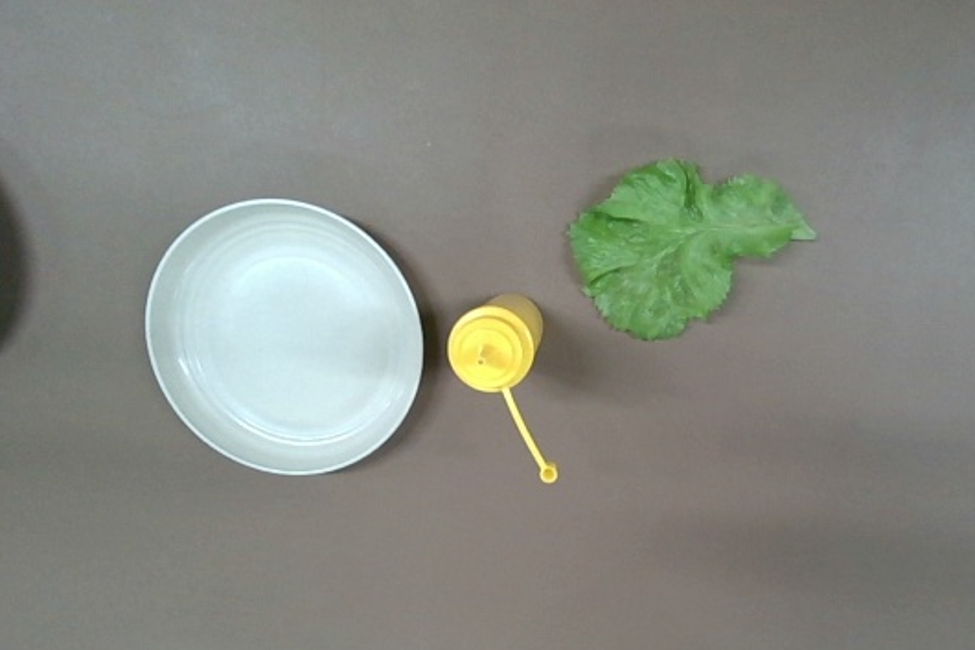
The span of the leaf from edge to edge is 0.14 metres.
